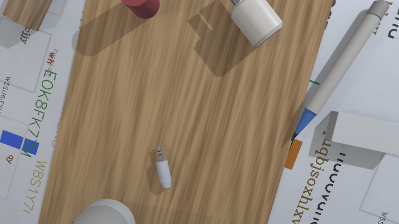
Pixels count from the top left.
Along the camera's viewing axis, the surface at (284, 176) is 249 millimetres out.
The camera sees the plug at (163, 170) at a depth of 242 millimetres.
In camera coordinates, the marker at (342, 63) has a depth of 224 millimetres.
The distance separating the marker at (342, 63) and the block at (364, 133) is roughly 61 millimetres.
Along the camera's viewing axis, the block at (364, 133) is 228 millimetres out.
The surface at (305, 200) sits 249 millimetres from the camera.
